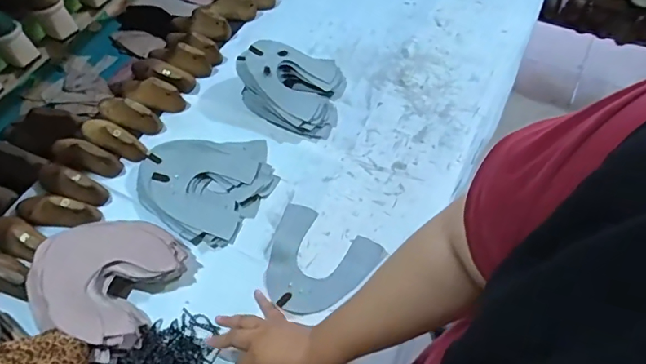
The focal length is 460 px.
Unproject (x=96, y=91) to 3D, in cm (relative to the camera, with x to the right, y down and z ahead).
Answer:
(-55.3, -22.2, 112.0)

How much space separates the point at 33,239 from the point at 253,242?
0.327 metres

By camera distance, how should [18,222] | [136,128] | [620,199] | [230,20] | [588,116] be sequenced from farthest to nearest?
[230,20] → [136,128] → [18,222] → [588,116] → [620,199]

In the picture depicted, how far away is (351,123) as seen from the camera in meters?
0.867

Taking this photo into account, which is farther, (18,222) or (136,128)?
(136,128)

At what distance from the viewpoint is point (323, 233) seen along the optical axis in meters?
0.736

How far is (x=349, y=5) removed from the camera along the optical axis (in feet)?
3.457

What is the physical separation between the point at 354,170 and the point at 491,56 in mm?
439

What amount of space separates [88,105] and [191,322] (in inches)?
26.81

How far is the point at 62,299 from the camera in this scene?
61.7 centimetres

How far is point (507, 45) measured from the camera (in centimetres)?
102.4

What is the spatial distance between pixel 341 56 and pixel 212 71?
271mm

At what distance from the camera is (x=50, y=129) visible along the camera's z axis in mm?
923

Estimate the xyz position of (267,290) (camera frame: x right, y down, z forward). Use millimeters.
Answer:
(-81, 161, 678)

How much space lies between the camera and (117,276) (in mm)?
656

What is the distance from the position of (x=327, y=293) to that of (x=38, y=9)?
2.308ft

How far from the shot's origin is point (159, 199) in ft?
2.484

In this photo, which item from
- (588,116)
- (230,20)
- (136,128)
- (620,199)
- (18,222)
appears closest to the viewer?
(620,199)

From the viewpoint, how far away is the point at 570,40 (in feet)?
6.277

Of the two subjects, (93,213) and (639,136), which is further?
(93,213)

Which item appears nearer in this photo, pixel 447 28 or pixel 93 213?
pixel 93 213

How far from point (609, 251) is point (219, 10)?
3.072 ft

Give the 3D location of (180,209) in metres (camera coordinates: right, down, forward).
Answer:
(-0.232, 0.044, 0.747)
